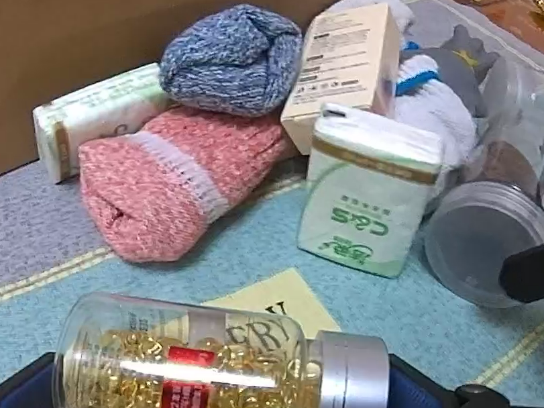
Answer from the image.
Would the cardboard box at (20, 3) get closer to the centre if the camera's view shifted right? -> no
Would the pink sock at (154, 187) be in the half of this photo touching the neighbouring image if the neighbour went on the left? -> yes
